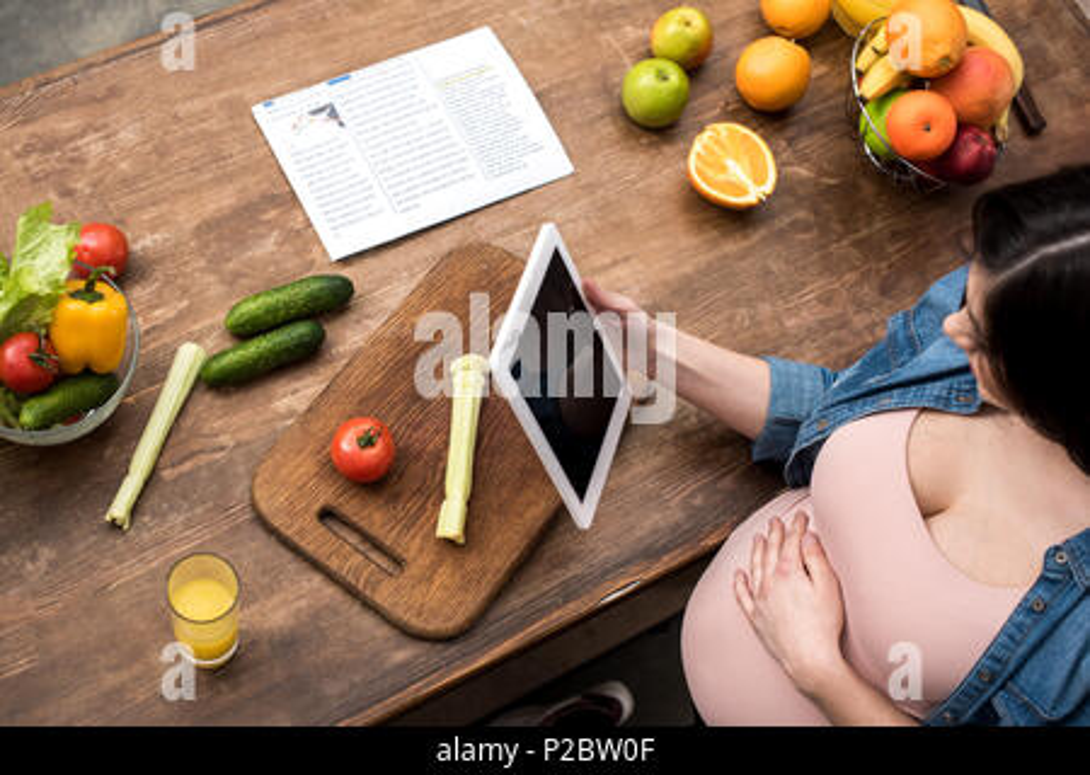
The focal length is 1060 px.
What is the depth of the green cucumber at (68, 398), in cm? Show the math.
Edge pixels: (17, 423), (117, 377)
Real span ~ 14.7 cm
Apparent span = sqrt((117 - 17)**2 + (423 - 377)**2) = 110 px
Depth = focal length * real span / apparent span = 1060 * 14.7 / 110 = 141.7 cm
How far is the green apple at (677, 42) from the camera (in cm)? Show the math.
Edge pixels: (687, 6), (687, 71)
Real span ~ 11.2 cm
Apparent span = 71 - 6 = 65 px
Depth = focal length * real span / apparent span = 1060 * 11.2 / 65 = 182.6 cm
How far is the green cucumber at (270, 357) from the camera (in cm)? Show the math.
Edge pixels: (199, 378), (326, 333)
Real span ~ 19.8 cm
Apparent span = sqrt((326 - 199)**2 + (378 - 333)**2) = 135 px
Depth = focal length * real span / apparent span = 1060 * 19.8 / 135 = 155.5 cm
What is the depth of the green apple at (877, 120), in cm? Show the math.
Edge pixels: (891, 92), (883, 158)
Real span ~ 11.0 cm
Apparent span = sqrt((891 - 883)**2 + (158 - 92)**2) = 66 px
Depth = focal length * real span / apparent span = 1060 * 11.0 / 66 = 176.7 cm
